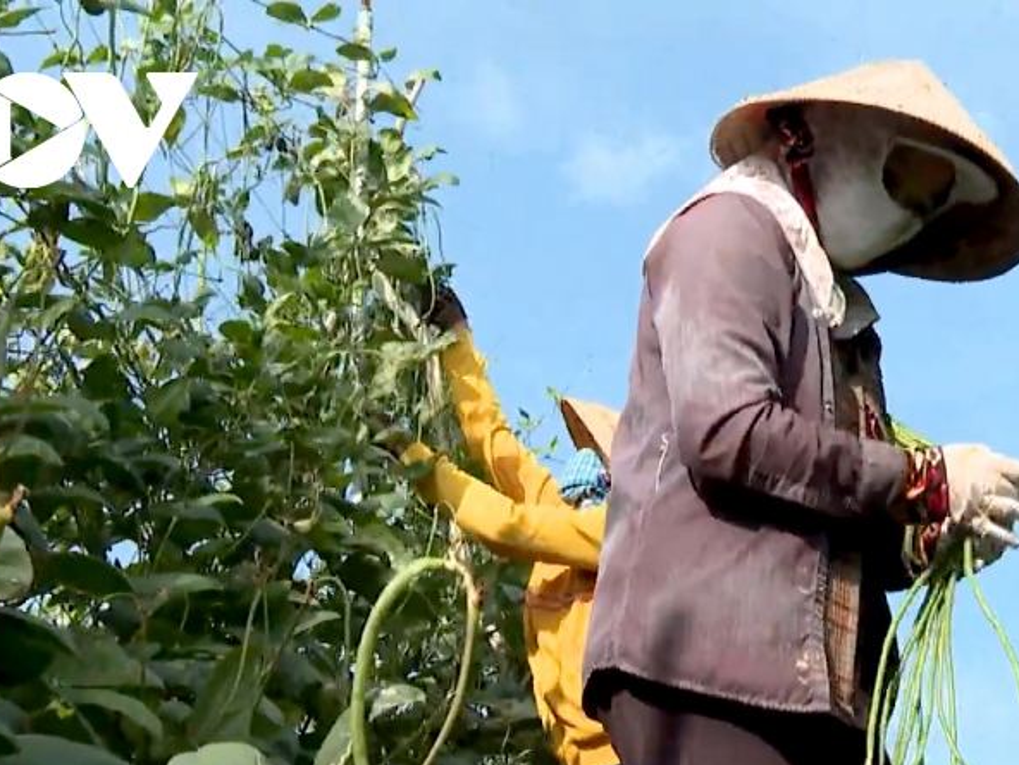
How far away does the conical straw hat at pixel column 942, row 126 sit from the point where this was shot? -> About 4.18m.
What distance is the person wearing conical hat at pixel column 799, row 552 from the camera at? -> About 4.03m.
